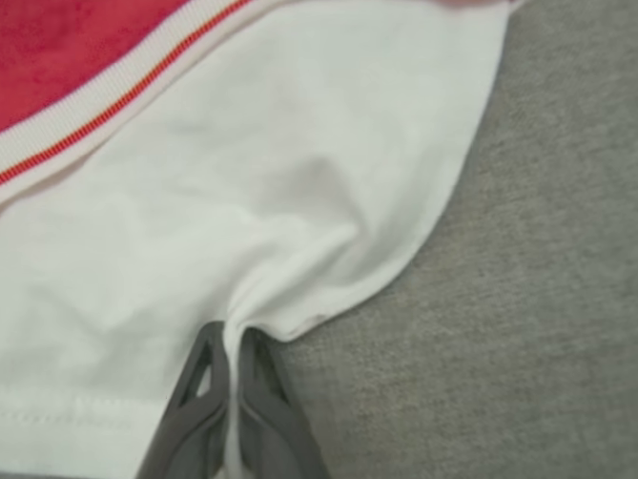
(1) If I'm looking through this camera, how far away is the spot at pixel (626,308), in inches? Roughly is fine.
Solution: 4 in
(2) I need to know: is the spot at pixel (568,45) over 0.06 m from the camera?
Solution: Yes
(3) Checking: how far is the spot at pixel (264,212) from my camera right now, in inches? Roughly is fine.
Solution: 4 in
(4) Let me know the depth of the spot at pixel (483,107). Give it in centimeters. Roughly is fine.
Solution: 11 cm
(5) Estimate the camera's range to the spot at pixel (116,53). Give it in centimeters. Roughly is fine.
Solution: 10 cm
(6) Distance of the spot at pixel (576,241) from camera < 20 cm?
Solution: Yes
